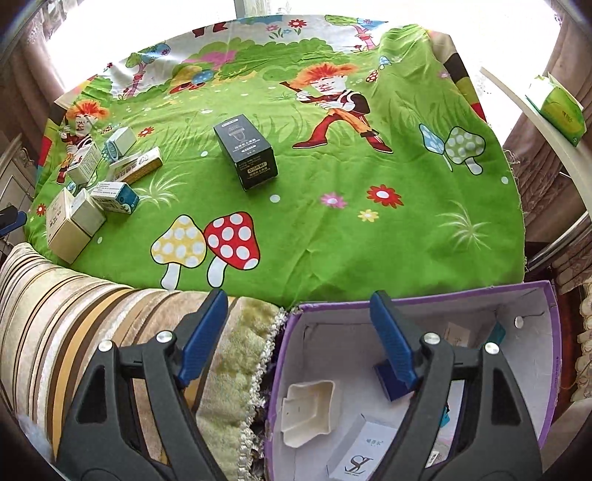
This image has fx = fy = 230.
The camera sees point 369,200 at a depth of 20.1 centimetres.
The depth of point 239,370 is 11.8 centimetres.
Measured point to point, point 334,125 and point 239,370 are 28.0 centimetres apart.
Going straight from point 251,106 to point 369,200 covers 24.1 centimetres.
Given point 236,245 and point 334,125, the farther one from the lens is point 334,125.
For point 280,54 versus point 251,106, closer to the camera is point 251,106.
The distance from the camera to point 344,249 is 17.5 centimetres.
